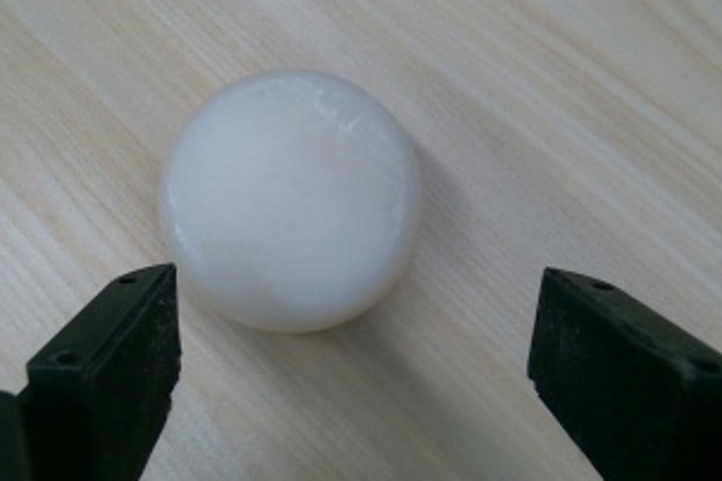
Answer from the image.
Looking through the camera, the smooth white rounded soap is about 0.121 m away.
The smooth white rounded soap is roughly 0.062 m across.
